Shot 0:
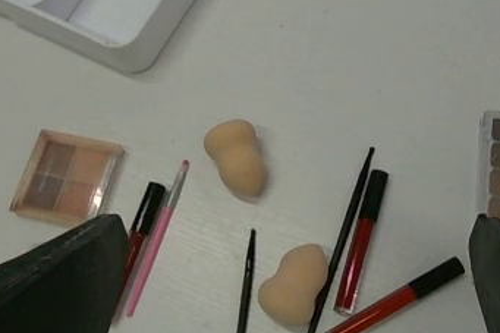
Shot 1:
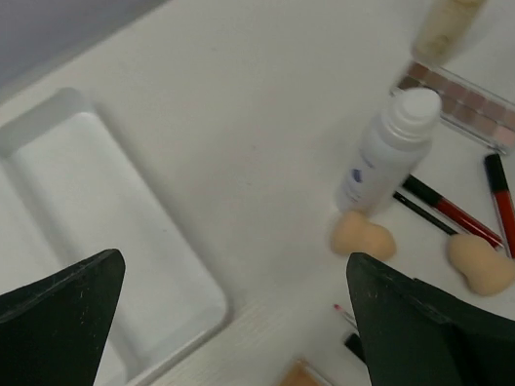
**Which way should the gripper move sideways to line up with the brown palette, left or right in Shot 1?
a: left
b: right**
b

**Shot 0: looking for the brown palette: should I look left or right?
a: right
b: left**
b

